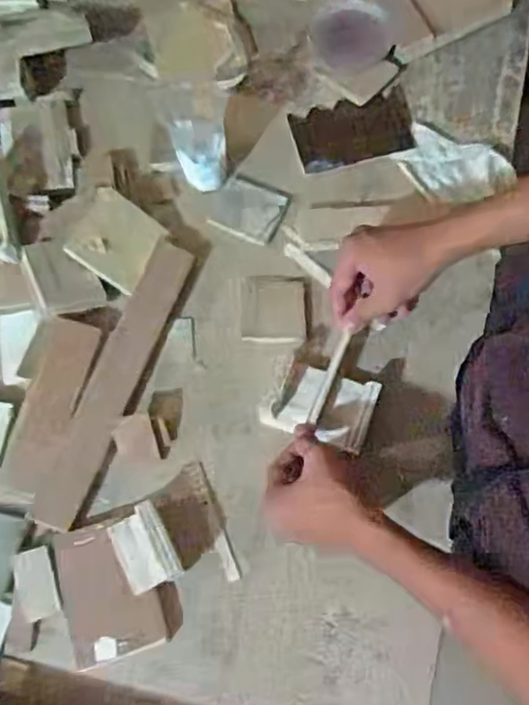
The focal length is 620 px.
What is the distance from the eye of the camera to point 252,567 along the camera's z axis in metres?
0.58

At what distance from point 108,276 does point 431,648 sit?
49.6cm

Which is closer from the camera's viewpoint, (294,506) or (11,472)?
(294,506)

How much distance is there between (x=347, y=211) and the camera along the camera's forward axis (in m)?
0.70

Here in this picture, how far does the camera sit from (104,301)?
684 millimetres

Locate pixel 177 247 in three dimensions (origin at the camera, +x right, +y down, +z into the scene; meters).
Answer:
(-0.090, -0.109, 0.675)

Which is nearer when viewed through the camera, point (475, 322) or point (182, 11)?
point (475, 322)

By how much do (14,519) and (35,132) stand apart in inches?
17.09

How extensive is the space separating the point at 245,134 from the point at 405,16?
9.52 inches

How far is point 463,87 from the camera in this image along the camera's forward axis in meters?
0.76

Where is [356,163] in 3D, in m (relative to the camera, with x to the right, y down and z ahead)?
(0.107, -0.214, 0.725)

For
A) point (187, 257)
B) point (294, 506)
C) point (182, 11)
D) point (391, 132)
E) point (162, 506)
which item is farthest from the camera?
point (182, 11)

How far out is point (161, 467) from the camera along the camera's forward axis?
62.0cm

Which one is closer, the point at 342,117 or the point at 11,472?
the point at 11,472

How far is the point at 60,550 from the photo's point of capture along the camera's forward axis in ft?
1.89

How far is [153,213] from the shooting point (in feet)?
2.31

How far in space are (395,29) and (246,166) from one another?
0.25 m

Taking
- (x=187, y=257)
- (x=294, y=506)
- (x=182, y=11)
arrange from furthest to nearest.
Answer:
(x=182, y=11) > (x=187, y=257) > (x=294, y=506)

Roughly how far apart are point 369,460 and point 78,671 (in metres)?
0.33

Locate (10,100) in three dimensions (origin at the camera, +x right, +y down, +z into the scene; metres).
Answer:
(-0.292, -0.289, 0.766)

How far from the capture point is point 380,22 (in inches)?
30.76

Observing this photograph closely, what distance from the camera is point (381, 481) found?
59.9 centimetres

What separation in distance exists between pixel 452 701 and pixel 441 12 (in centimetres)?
77.4
